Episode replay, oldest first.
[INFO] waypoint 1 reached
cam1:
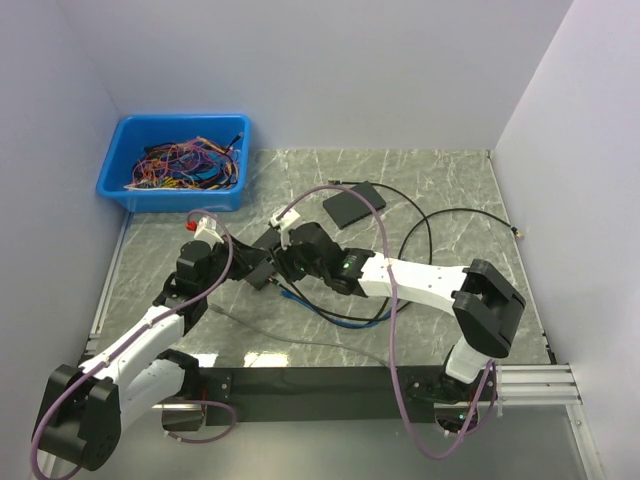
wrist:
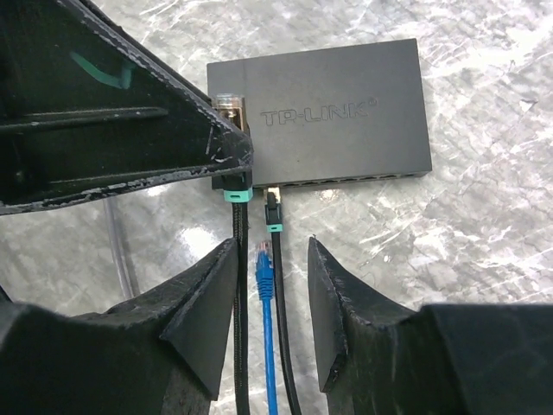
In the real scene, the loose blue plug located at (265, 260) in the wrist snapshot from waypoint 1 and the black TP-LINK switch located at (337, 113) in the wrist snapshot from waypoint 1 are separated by 119 mm, point to point.
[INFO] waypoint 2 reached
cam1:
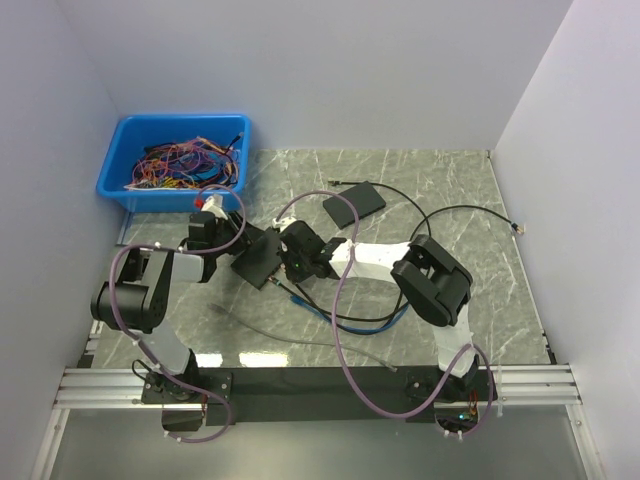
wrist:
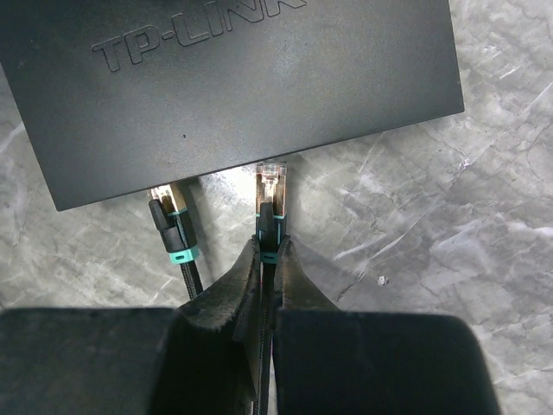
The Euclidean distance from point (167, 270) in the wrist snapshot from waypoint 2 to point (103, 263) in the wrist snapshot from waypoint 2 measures 36 mm.
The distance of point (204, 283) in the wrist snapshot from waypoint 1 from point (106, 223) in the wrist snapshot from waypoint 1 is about 227 mm.
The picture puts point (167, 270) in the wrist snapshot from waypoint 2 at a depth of 166 mm.
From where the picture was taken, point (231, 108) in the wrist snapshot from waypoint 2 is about 117 mm away.
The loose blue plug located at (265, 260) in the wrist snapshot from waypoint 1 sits 251 mm from the camera.
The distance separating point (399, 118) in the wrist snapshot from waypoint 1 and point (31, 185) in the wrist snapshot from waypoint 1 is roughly 219 mm.
